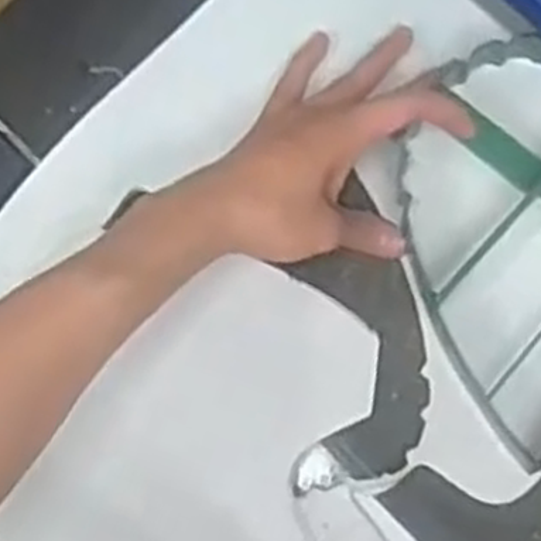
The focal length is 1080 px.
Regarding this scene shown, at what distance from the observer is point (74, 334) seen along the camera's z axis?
1.579 feet

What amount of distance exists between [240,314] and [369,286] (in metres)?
0.07

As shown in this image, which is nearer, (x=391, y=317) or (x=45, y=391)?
(x=45, y=391)

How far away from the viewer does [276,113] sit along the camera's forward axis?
603 millimetres

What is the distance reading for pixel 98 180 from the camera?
633mm

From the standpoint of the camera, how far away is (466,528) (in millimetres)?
572

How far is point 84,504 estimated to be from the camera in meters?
0.58

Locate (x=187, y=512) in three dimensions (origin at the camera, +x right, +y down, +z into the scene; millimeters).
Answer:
(-45, 130, 577)

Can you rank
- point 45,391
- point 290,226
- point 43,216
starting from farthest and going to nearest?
point 43,216, point 290,226, point 45,391

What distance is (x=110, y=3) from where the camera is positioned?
25.52 inches

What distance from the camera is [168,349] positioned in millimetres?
592

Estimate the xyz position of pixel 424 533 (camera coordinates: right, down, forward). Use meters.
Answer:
(0.084, 0.143, 0.578)

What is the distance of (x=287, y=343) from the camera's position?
58.7cm

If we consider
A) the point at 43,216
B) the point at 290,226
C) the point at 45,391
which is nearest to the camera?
the point at 45,391

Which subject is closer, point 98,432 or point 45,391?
point 45,391

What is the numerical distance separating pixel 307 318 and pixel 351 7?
0.19 metres

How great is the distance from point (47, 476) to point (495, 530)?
24.4 centimetres

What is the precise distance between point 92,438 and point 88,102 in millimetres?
196

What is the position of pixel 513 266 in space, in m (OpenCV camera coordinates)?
(0.135, -0.002, 0.591)

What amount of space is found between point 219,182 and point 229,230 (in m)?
0.02

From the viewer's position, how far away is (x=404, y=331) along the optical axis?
1.931 ft

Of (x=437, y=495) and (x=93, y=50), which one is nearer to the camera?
(x=437, y=495)

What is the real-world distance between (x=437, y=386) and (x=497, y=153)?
0.432 feet
